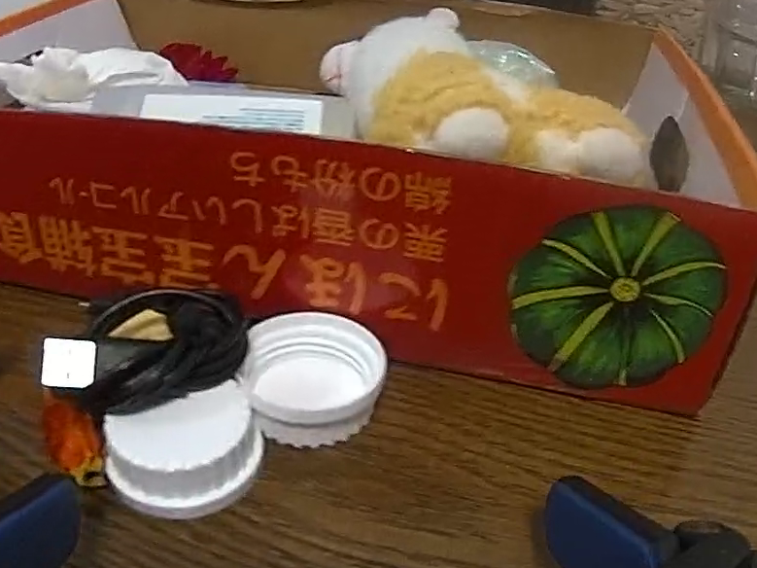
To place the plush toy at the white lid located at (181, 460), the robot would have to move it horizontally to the left in the image.
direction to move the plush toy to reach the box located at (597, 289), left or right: right
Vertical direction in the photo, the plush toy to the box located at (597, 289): down.
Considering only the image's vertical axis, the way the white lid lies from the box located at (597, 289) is down.
